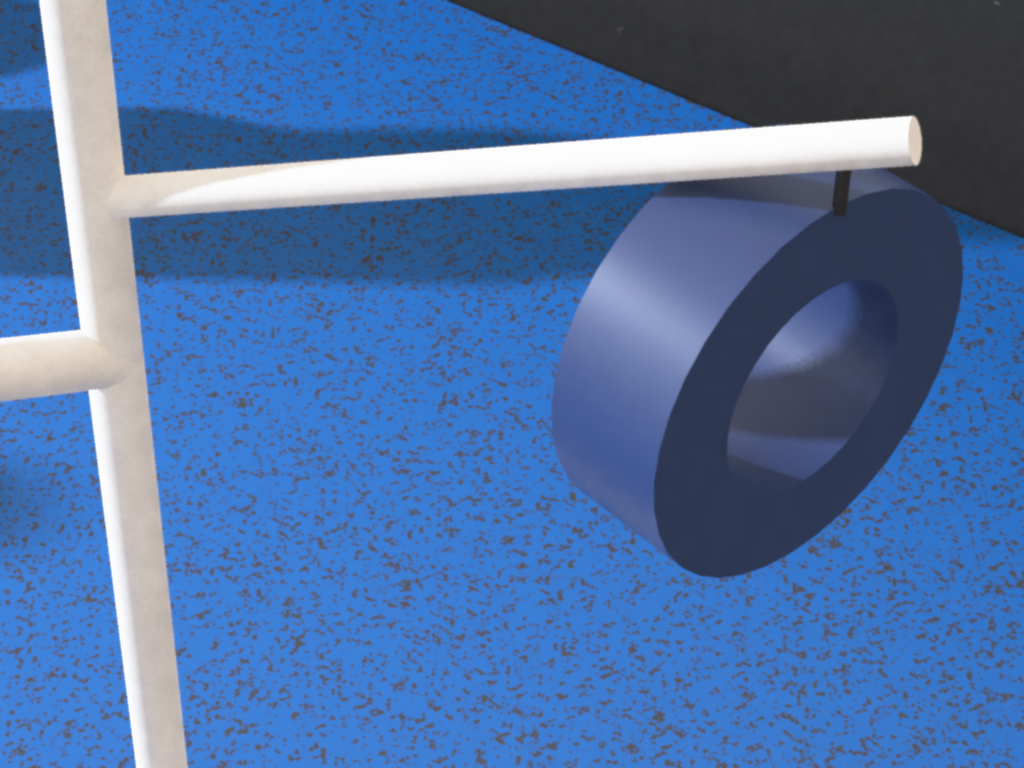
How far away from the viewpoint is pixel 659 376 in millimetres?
300

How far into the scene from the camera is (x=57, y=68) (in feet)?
1.065

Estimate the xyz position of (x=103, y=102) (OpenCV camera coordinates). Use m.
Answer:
(-0.055, -0.038, 0.329)

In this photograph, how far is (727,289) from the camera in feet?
0.975

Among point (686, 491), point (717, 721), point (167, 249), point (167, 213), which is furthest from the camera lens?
point (167, 249)

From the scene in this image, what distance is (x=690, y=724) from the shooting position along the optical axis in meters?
0.675

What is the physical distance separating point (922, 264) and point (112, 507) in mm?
131

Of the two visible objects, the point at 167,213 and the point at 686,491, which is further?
the point at 167,213

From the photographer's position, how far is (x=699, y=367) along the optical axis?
0.298m

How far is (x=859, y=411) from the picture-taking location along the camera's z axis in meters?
0.333

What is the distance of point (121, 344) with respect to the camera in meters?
0.354

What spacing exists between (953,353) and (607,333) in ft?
1.683

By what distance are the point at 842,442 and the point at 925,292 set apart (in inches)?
0.92

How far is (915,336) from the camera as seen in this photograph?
331 millimetres

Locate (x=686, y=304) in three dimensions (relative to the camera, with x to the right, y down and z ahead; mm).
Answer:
(21, -10, 299)

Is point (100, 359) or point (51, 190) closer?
point (100, 359)

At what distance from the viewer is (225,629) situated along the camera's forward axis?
2.298ft

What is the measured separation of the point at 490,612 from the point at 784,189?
415 millimetres

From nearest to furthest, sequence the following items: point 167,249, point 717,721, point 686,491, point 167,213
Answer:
point 686,491, point 167,213, point 717,721, point 167,249

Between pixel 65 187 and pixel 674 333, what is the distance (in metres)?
0.092

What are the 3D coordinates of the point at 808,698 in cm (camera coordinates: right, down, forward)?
(8.2, 8.7, 68.3)

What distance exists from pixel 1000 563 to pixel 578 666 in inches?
5.22

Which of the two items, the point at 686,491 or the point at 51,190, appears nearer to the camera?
the point at 686,491
